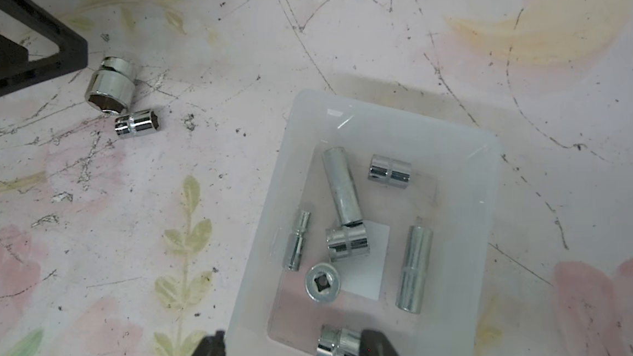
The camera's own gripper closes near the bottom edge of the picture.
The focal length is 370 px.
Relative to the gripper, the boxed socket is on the right.
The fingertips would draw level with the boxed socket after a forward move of 4 inches.
